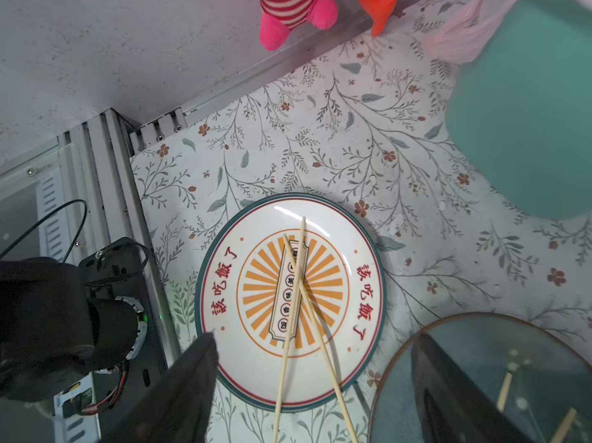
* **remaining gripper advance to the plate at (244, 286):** 17.2 cm
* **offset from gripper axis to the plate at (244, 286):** 8.0 cm to the left, then 13.9 cm down
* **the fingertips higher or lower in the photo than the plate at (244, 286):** lower
